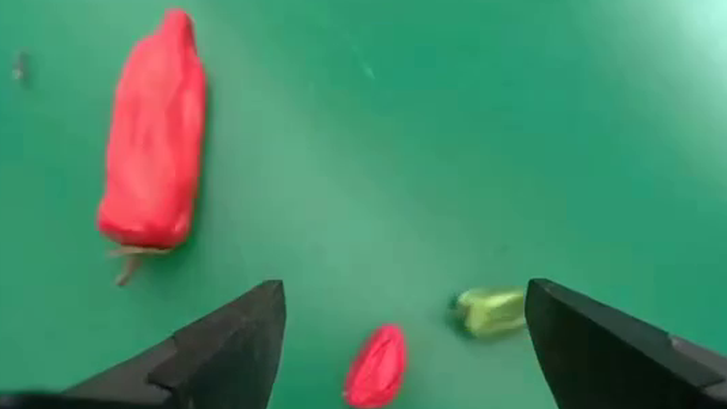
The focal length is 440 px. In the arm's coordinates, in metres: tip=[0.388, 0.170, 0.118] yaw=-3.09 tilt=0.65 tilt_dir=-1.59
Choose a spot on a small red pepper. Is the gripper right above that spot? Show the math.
Small red pepper: at (377, 366)
Spot straight below the gripper: (378, 329)
Error right in the image ≈ -0.001 m
Error up in the image ≈ -0.018 m
Image right, in the arm's axes = (cos(yaw), sin(yaw)) = (cos(-3.09), sin(-3.09)) = (-0.999, -0.052)
Image up, in the arm's axes = (-sin(yaw), cos(yaw)) = (0.052, -0.999)
Move = error right · image right + error up · image up = -0.001 · (-0.999, -0.052) + (-0.018) · (0.052, -0.999) = (0.000, 0.018) m
Goal = tip + move = (0.388, 0.170) + (0.000, 0.018) = (0.388, 0.188) m
Length of the move = √(0.000² + 0.018²) = 0.018 m
Lined up (within 0.02 m)? 0.018 < 0.02, so yes
